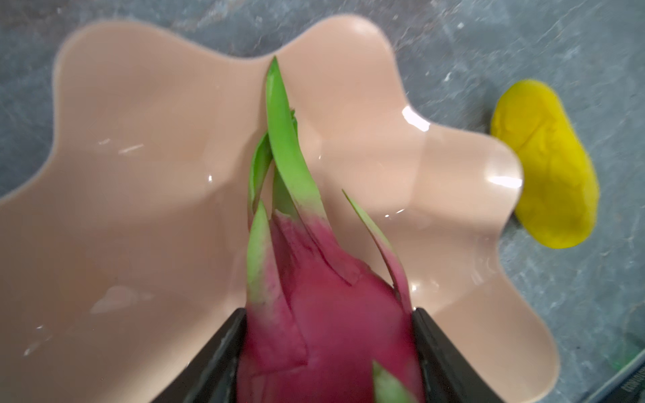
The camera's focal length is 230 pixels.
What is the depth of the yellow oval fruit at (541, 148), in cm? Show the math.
Real size ≈ 12.3 cm
Opposite edges: (521, 81), (571, 246)
Apparent size = √((571 − 521)² + (246 − 81)²) = 172 px
Distance = focal length × real size / apparent size = 230 × 12.3 / 172 = 16.4 cm
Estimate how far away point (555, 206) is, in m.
0.164
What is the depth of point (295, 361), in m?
0.068
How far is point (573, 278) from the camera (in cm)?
21.4
